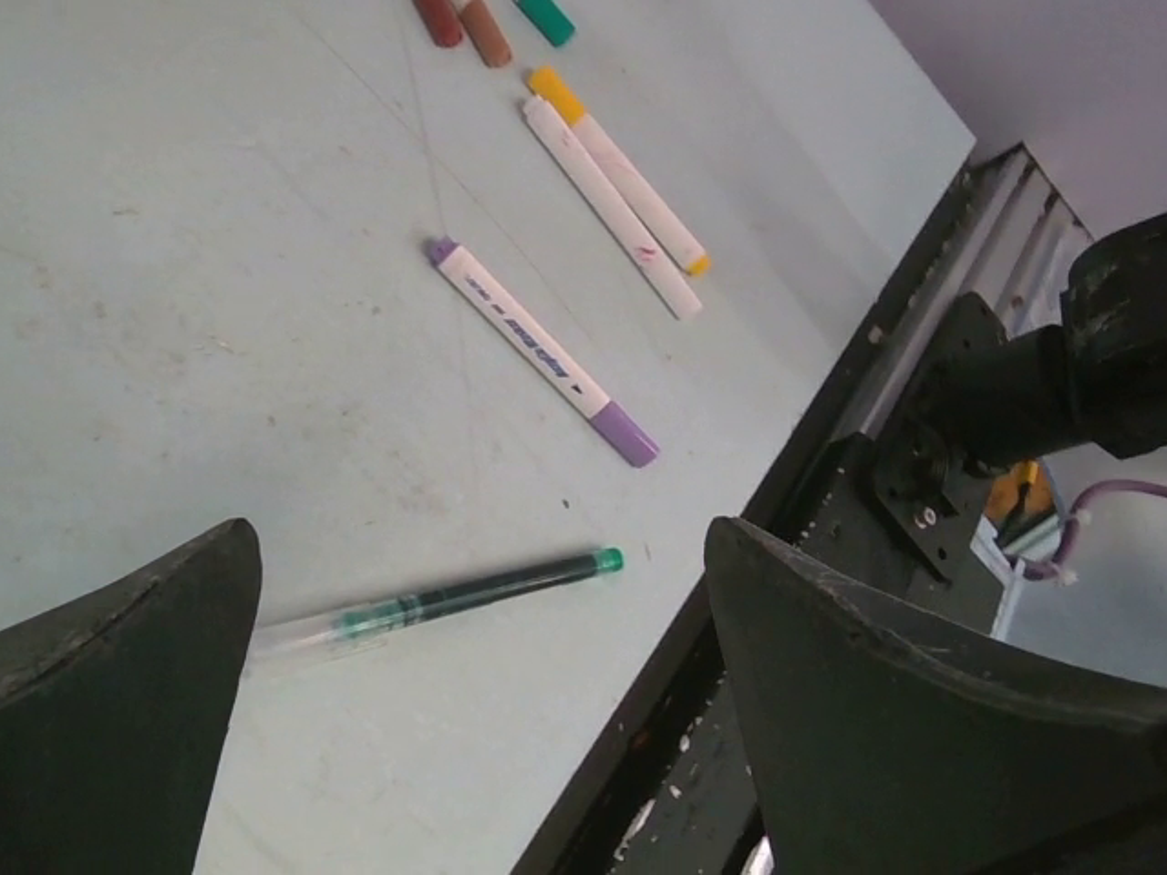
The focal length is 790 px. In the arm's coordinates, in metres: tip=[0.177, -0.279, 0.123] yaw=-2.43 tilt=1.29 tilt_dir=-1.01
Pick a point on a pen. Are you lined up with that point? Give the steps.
Pen: at (338, 627)
Spot straight below the gripper: (312, 618)
Error right in the picture ≈ 0.008 m
Error up in the picture ≈ -0.002 m
Picture right, in the arm's axes = (cos(yaw), sin(yaw)) = (cos(-2.43), sin(-2.43)) = (-0.757, -0.653)
Picture up, in the arm's axes = (-sin(yaw), cos(yaw)) = (0.653, -0.757)
Move = error right · picture right + error up · picture up = 0.008 · (-0.757, -0.653) + (-0.002) · (0.653, -0.757) = (-0.007, -0.004) m
Target = tip + move = (0.177, -0.279) + (-0.007, -0.004) = (0.170, -0.283) m
Length of the move = √((-0.007)² + (-0.004)²) = 0.008 m
Lined up (within 0.02 m)? 0.008 < 0.02, so yes
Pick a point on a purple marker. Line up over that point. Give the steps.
Purple marker: at (456, 263)
Spot straight below the gripper: (312, 618)
Error right in the picture ≈ 0.044 m
Error up in the picture ≈ 0.139 m
Picture right, in the arm's axes = (cos(yaw), sin(yaw)) = (cos(-2.43), sin(-2.43)) = (-0.757, -0.653)
Picture up, in the arm's axes = (-sin(yaw), cos(yaw)) = (0.653, -0.757)
Move = error right · picture right + error up · picture up = 0.044 · (-0.757, -0.653) + 0.139 · (0.653, -0.757) = (0.057, -0.134) m
Target = tip + move = (0.177, -0.279) + (0.057, -0.134) = (0.234, -0.413) m
Length of the move = √(0.057² + (-0.134)²) = 0.146 m
Lined up before moving (within 0.02 m)? 0.146 ≥ 0.02, so no
